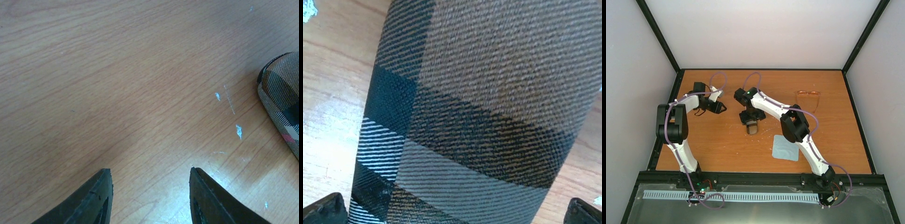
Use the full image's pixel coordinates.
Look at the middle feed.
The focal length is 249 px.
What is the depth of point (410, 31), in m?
0.063
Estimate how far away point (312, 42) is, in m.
0.090
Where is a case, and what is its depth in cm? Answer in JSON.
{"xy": [492, 97], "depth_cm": 6.4}
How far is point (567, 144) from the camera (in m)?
0.069
